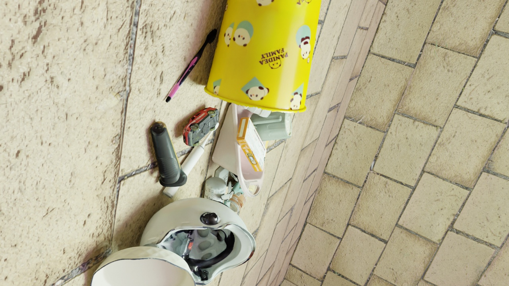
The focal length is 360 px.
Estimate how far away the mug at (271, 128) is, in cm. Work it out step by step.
Opposite edges: (251, 119), (291, 120)
Physical size ~ 11.5 cm
Size in the image = sqrt((291 - 251)**2 + (120 - 119)**2) = 40 px
Distance from the camera = focal length * physical size / size in the image = 360 * 11.5 / 40 = 103.5 cm
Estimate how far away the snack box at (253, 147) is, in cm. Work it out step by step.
Opposite edges: (239, 123), (263, 169)
Physical size ~ 14.1 cm
Size in the image = sqrt((263 - 239)**2 + (169 - 123)**2) = 52 px
Distance from the camera = focal length * physical size / size in the image = 360 * 14.1 / 52 = 97.6 cm
